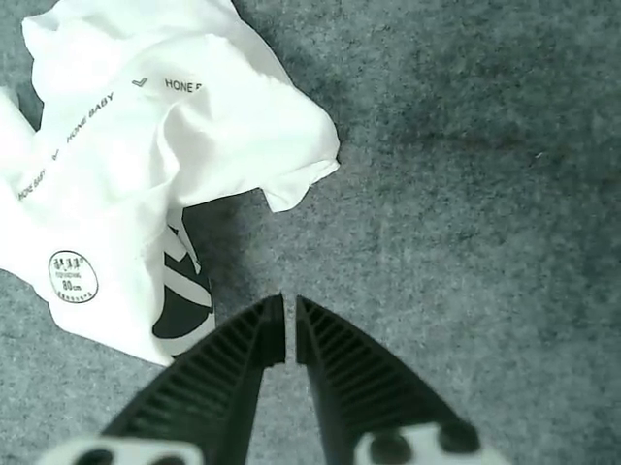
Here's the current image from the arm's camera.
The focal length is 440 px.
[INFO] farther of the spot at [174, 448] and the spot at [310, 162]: the spot at [310, 162]
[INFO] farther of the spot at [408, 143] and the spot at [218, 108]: the spot at [408, 143]
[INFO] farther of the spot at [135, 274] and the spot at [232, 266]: the spot at [232, 266]
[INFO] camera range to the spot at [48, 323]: 260 mm
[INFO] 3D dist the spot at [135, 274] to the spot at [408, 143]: 137 mm
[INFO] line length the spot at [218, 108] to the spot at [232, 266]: 90 mm
